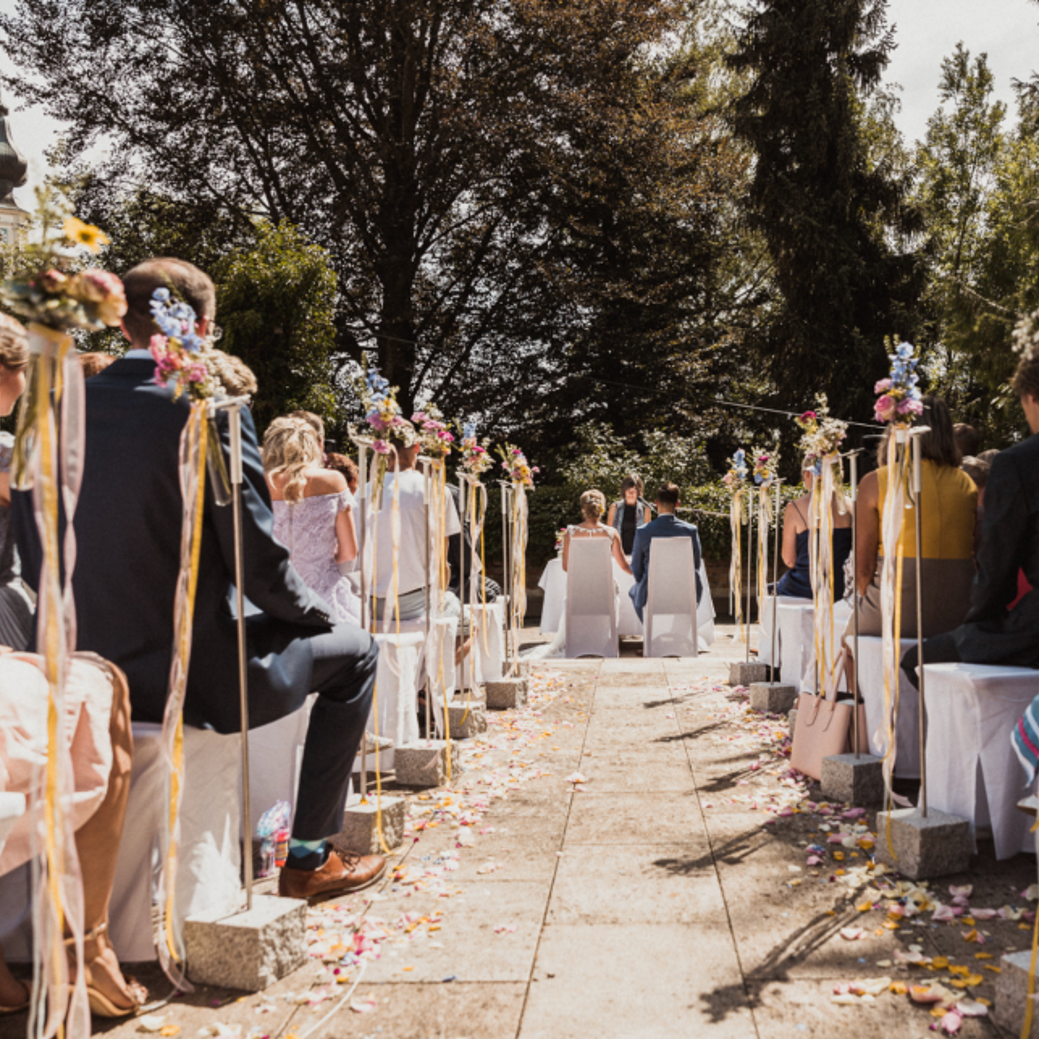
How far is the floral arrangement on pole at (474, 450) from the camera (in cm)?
623.0
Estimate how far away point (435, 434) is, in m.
5.078
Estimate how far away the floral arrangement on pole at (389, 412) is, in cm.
452.0
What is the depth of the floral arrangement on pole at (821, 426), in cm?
513.7
